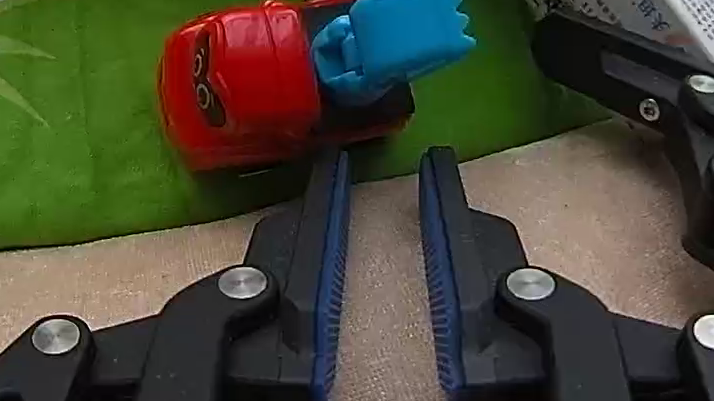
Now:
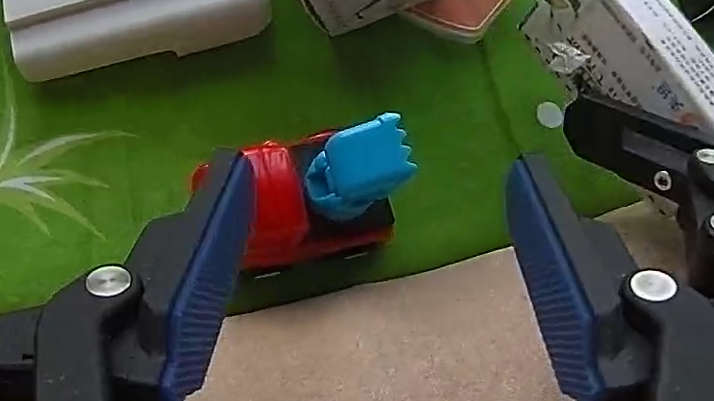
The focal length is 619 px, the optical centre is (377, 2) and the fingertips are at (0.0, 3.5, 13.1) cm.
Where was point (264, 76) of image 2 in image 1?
out of view
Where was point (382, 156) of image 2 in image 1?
[430, 26]
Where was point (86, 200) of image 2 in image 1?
[25, 75]
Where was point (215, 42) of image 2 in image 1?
out of view
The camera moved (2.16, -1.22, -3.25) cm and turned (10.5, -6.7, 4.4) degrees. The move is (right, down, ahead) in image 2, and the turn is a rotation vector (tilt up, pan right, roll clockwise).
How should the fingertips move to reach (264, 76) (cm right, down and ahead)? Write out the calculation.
Same point in image 1: out of view, so can't triangulate
Depth by eye ~ 19.0 cm
Right of the camera = (x - centre x) * depth / focal length = (264 - 377) * 19.0 / 619 = -3.5 cm
Down from the camera = (y - centre y) * depth / focal length = (76 - 2) * 19.0 / 619 = 2.3 cm
From the fingertips = (right, down, depth) - fingertips = (-3.5, 2.3, 19.0) - (0.0, 3.5, 13.1) = (-3.5, -1.2, 5.9) cm
Between the fingers? no
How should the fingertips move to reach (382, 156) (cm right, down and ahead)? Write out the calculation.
Same point in image 1: (430, 26)
Lens distortion: small
Without the rotation = (430, 26) rotated by (-10.5, 6.7, -4.4) degrees = (513, 136)
Parallax in x = 513 - 382 = 131 px
Pixels from centre = 513 - 377 = 136 px
Depth = (focal length * move right - pixels from centre * move ahead) / parallax = (619 * 2.16 - 136 * (-3.25)) / 131 = (1337.04 - (-442)) / 131 = 1779.04 / 131 = 13.6 cm
Right of the camera = (x - centre x) * depth / focal length = (382 - 377) * 13.6 / 619 = 0.1 cm
Down from the camera = (y - centre y) * depth / focal length = (156 - 2) * 13.6 / 619 = 3.4 cm
From the fingertips = (right, down, depth) - fingertips = (0.1, 3.4, 13.6) - (0.0, 3.5, 13.1) = (0.1, -0.1, 0.5) cm
Between the fingers? maybe
